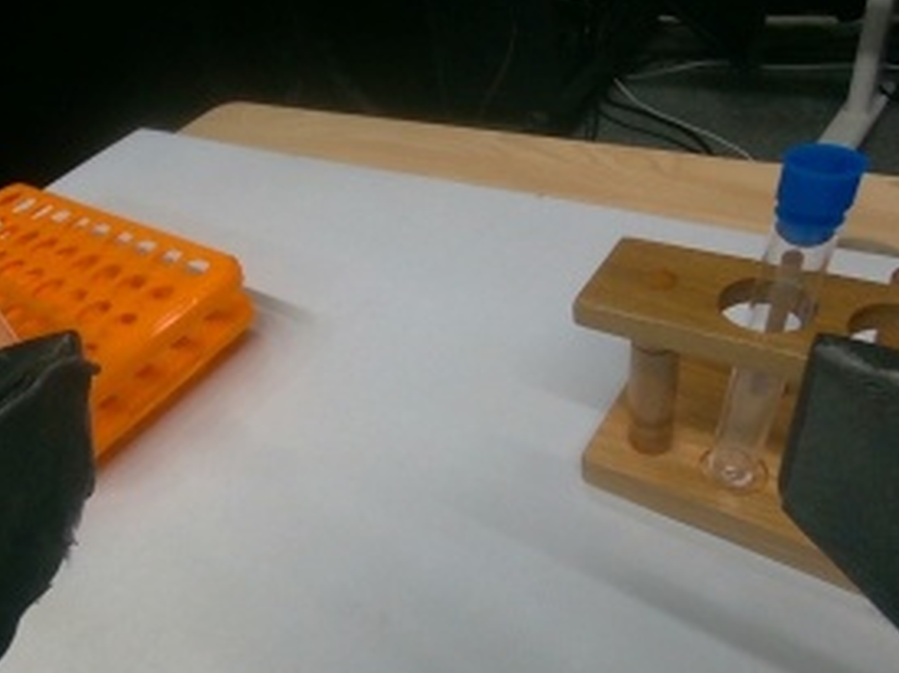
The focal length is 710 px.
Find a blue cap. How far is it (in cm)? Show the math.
Pixel: (822, 164)
Opposite edges: (813, 242), (826, 145)
Apparent span = √((826 - 813)² + (242 - 145)²) = 98 px
Real span ≈ 2.2 cm
Depth = focal length × real span / apparent span = 710 × 2.2 / 98 = 15.9 cm
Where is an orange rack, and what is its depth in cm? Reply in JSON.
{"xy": [86, 272], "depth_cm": 36.1}
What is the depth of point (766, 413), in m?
0.203
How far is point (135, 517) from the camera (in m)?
0.292
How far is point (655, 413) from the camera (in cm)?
22.6
